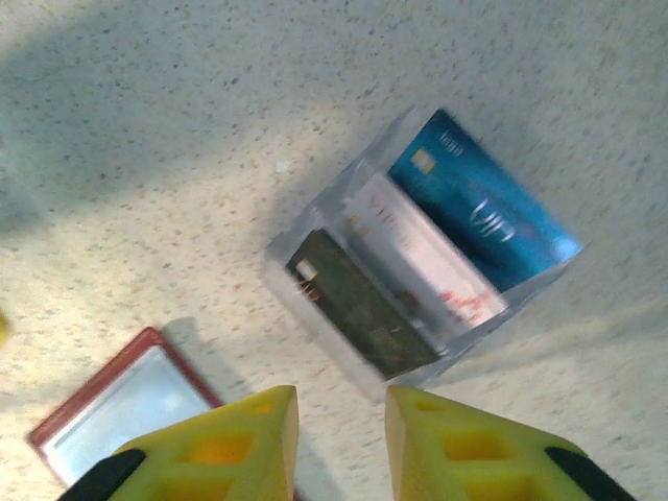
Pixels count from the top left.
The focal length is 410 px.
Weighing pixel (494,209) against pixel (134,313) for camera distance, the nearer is pixel (494,209).
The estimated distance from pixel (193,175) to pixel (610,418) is 28.8cm.
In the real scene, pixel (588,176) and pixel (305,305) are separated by 18.6cm, point to point.
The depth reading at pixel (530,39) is 24.9cm.
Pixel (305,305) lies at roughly 24.8cm from the camera.
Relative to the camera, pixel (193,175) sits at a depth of 25.8cm.
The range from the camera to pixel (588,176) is 24.2cm.
